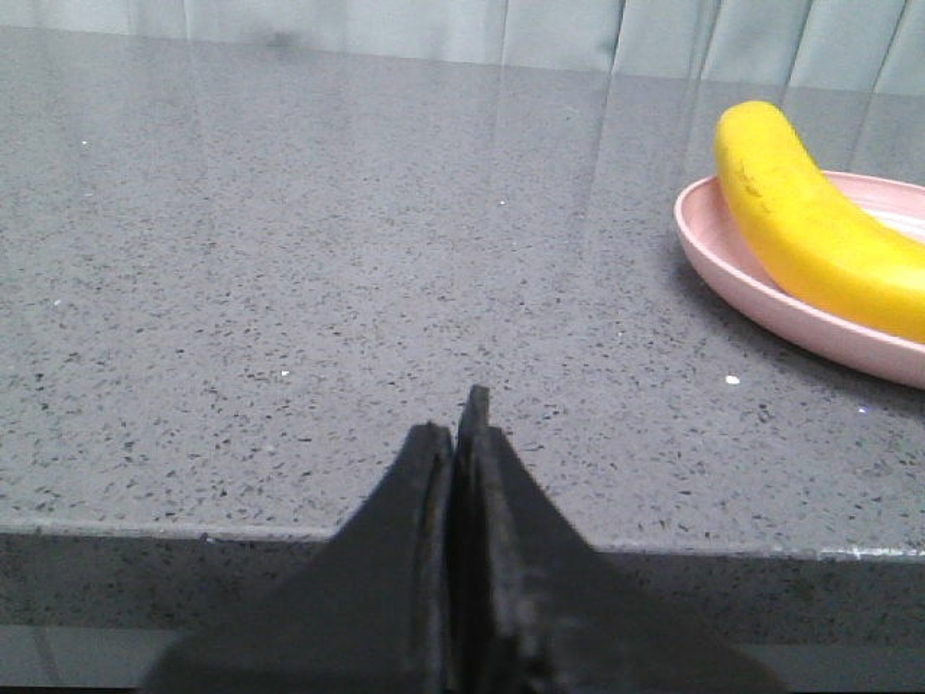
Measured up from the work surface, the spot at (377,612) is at 8.8 centimeters.
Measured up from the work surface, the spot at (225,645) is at 9.1 centimeters.
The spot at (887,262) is 4.1 centimeters above the work surface.
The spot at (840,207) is 4.7 centimeters above the work surface.
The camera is 14.4 centimeters above the work surface.
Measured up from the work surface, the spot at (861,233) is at 4.4 centimeters.
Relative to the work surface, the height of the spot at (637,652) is 9.1 centimeters.
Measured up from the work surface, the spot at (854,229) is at 4.4 centimeters.
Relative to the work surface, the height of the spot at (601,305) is 0.0 centimeters.
